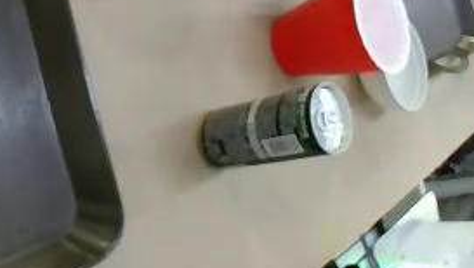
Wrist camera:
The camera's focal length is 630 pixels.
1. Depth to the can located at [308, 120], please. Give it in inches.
16.7 inches.
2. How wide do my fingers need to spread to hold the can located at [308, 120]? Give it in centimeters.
4.7 centimeters.
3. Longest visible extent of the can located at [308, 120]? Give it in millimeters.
119 millimeters.
